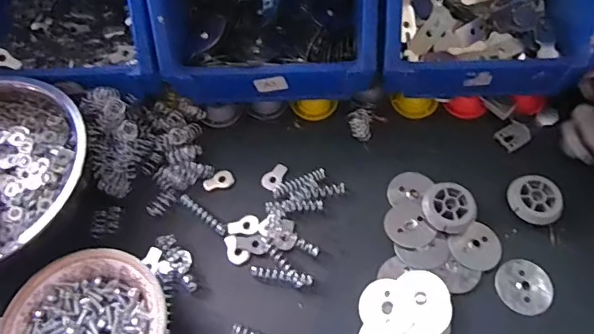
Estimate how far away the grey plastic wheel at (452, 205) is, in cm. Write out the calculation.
Opposite edges: (421, 208), (477, 208)
Actual span ≈ 5.1 cm
Apparent span = 477 - 421 = 56 px
Focal length ≈ 490 px
Distance from the camera = focal length · actual span / apparent span = 490 · 5.1 / 56 = 44.6 cm
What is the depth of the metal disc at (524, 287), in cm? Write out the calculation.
Opposite edges: (494, 288), (554, 288)
Actual span ≈ 5.1 cm
Apparent span = 554 - 494 = 60 px
Distance from the camera = focal length · actual span / apparent span = 490 · 5.1 / 60 = 41.6 cm
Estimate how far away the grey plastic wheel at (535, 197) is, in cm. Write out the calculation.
Opposite edges: (506, 200), (563, 200)
Actual span ≈ 5.3 cm
Apparent span = 563 - 506 = 57 px
Distance from the camera = focal length · actual span / apparent span = 490 · 5.3 / 57 = 45.6 cm
